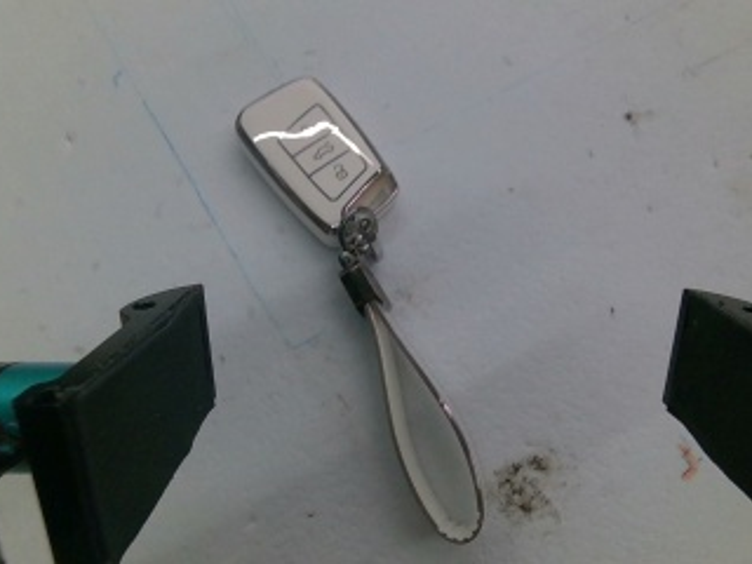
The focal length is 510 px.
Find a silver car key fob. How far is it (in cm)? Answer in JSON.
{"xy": [316, 158], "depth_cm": 18.6}
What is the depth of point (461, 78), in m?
0.223
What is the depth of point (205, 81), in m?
0.220
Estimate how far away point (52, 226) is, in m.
0.193
